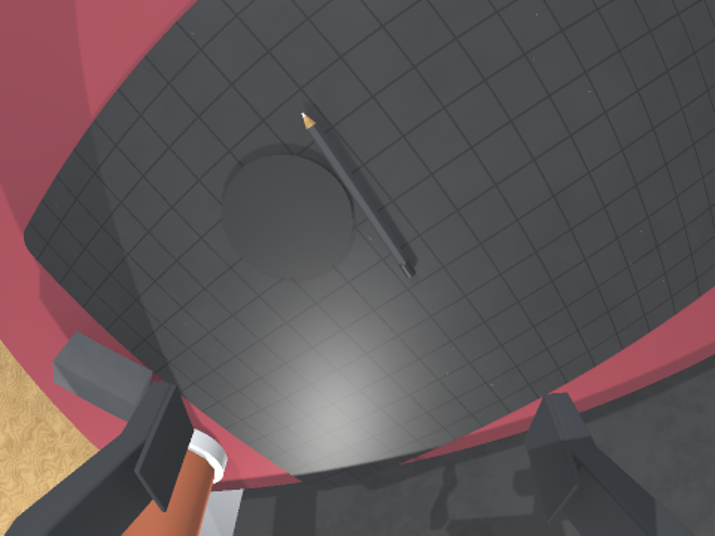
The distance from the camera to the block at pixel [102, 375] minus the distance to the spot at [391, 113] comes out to 8.0 centimeters.
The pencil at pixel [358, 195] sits 26.1 centimeters from the camera.
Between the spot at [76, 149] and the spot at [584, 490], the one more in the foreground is the spot at [584, 490].
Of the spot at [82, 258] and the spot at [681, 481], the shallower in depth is the spot at [82, 258].
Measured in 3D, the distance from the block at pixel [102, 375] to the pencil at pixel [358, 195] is 27.6 centimeters.
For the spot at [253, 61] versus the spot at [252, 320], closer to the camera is the spot at [253, 61].
